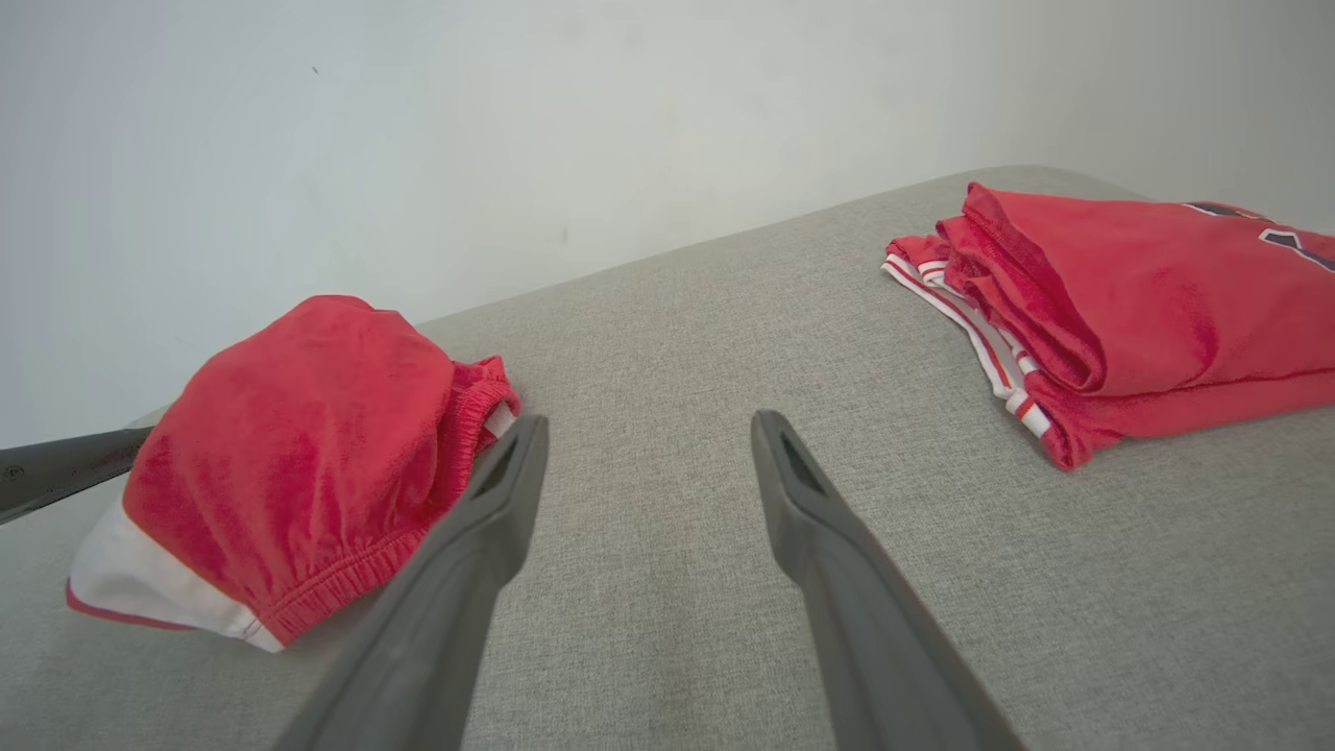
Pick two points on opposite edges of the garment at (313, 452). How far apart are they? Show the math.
True size: about 16.2 cm
Opposite edges: (190, 627), (406, 321)
Size in the image = sqrt((406 - 190)^2 + (627 - 321)^2) = 375 px
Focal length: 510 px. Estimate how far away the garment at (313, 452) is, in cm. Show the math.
Distance from the camera = focal length * true size / size in the image = 510 * 16.2 / 375 = 22.0 cm
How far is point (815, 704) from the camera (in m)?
0.158
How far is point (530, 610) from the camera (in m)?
0.206
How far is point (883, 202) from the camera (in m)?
0.424
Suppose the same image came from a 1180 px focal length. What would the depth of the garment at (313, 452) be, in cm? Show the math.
Distance from the camera = focal length * true size / size in the image = 1180 * 16.2 / 375 = 51.0 cm
